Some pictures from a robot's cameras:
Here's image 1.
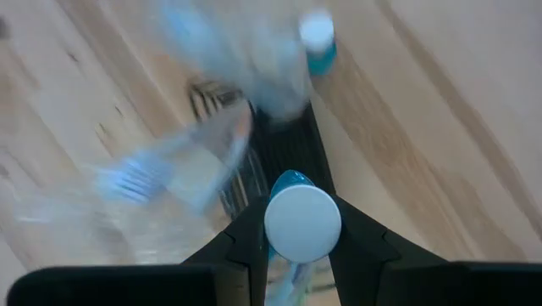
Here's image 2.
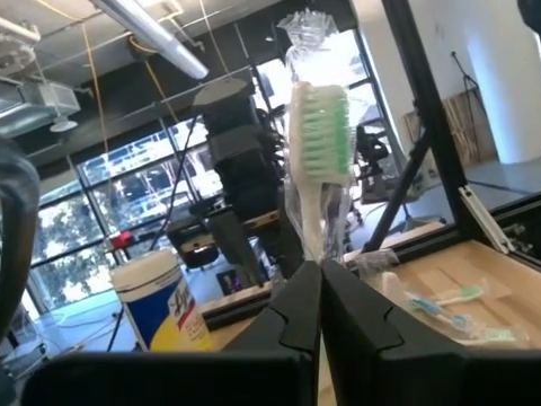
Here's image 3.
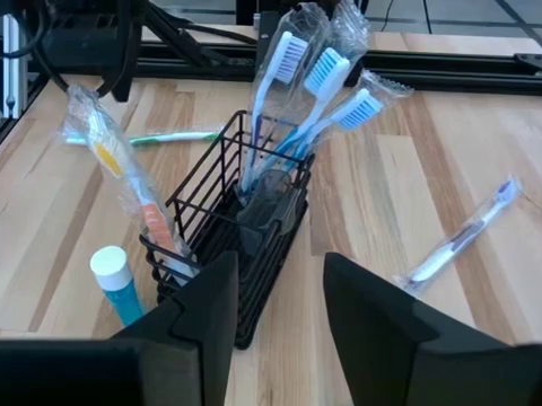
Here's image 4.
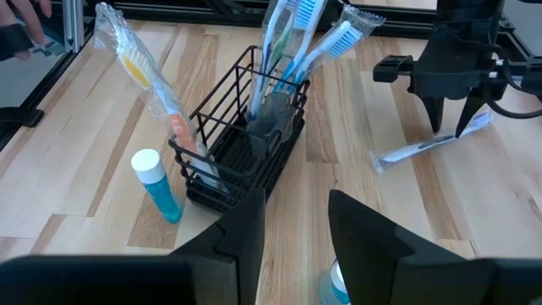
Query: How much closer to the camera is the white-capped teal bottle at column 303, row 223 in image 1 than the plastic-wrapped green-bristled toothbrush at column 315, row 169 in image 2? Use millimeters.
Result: 39
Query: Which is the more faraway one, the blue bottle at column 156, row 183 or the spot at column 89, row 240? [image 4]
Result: spot at column 89, row 240
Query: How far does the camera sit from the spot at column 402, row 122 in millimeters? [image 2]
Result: 4710
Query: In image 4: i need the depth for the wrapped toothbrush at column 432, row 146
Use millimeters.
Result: 349
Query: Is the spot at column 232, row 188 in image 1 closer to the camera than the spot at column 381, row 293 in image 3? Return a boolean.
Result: False
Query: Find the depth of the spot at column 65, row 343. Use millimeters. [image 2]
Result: 3940
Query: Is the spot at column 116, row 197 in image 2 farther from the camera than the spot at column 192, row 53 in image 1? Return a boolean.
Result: True
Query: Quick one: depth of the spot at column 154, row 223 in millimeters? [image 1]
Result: 298
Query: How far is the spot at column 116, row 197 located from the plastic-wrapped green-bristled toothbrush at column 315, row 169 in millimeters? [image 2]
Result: 5274
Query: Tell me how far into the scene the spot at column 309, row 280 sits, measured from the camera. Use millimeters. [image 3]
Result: 323
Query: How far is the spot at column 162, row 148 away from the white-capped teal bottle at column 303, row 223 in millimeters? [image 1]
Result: 248
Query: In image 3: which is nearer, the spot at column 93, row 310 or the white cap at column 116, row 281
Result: white cap at column 116, row 281
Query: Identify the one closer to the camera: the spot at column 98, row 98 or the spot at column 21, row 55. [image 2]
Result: spot at column 21, row 55
